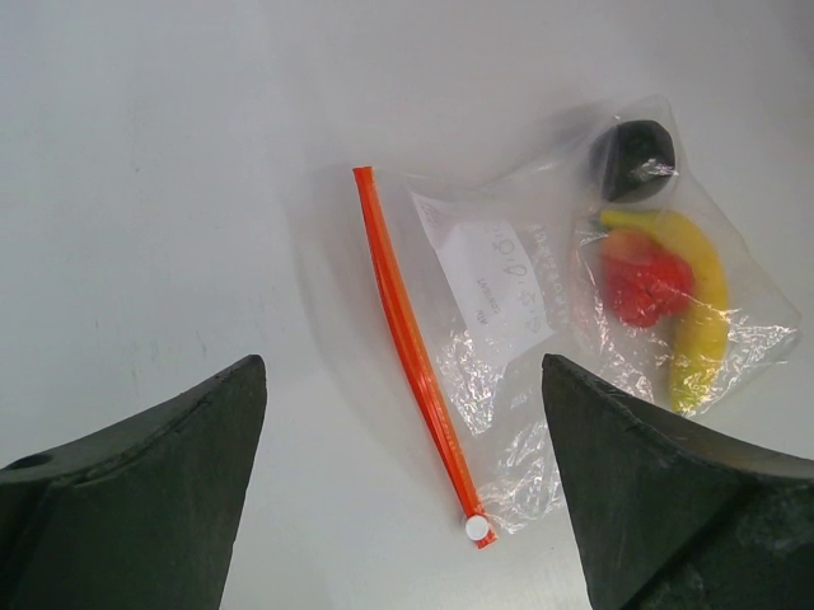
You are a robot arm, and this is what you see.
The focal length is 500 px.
If you spun the picture half a turn, which of the yellow banana or the dark ball would sit lower in the frame?
A: the dark ball
B: the yellow banana
Answer: A
Which of the dark ball or the red fruit at 642,282 survives longer if the picture is cropped downward from its top?
A: the dark ball
B: the red fruit
Answer: B
Say the dark ball is blown rightward. Does it drift toward the middle or the edge of the image?
A: the edge
B: the middle
Answer: A
Gripper shoves the dark ball sideways, camera view: which way does it go, left or right?
A: right
B: left
Answer: A
Which way, left or right, should you tell someone standing behind the camera and facing the same way to turn so the yellow banana is straight ahead?
A: right
B: left
Answer: A
